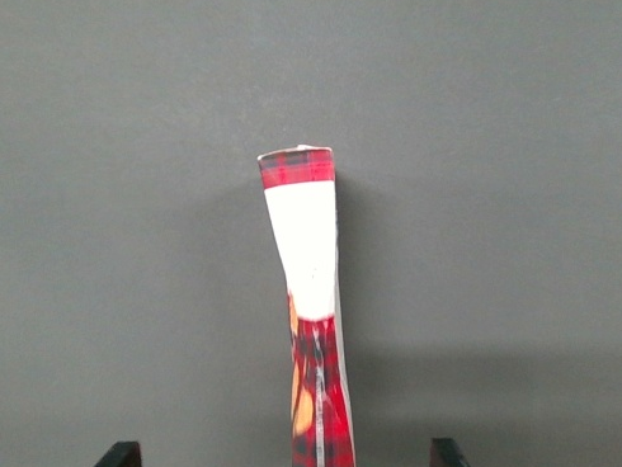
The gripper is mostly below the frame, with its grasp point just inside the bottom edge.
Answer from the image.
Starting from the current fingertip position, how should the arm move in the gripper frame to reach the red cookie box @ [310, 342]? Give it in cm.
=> 0.8 cm to the right, 0.2 cm up and 11.9 cm forward
